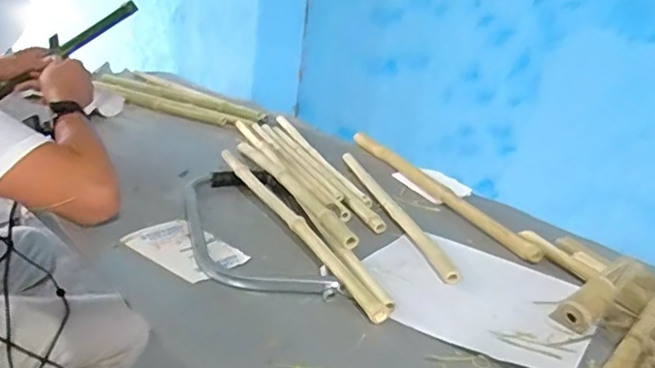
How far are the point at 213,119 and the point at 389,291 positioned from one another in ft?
2.317

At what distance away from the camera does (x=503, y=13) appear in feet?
4.781

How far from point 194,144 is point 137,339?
449 millimetres

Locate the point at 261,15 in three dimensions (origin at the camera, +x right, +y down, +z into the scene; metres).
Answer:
(-0.230, -0.582, 1.972)

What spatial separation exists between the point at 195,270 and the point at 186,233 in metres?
0.100

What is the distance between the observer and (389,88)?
74.57 inches

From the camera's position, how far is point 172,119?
4.095ft

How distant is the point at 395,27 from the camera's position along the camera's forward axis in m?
1.764

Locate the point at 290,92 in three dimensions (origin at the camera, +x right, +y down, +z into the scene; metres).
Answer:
(-0.136, -0.334, 2.079)

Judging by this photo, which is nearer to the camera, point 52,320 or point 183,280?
point 183,280

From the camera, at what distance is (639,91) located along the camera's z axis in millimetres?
1278

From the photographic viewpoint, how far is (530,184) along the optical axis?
1.500 metres

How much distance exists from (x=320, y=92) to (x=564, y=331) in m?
1.511

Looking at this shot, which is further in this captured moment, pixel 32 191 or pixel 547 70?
pixel 547 70

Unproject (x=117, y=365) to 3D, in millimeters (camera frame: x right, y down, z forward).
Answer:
(-436, 377, 1184)

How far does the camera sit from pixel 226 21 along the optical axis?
2.026 meters

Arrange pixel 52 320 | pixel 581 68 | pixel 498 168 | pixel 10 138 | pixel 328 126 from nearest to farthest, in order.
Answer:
pixel 10 138, pixel 52 320, pixel 581 68, pixel 498 168, pixel 328 126

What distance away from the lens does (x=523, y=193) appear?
152.0cm

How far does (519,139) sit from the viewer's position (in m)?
1.500

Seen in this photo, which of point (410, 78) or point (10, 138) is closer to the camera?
point (10, 138)

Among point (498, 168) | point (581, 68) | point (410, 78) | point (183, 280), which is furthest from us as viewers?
point (410, 78)

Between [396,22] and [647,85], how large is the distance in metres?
0.749

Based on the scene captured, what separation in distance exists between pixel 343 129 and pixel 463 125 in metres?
0.488
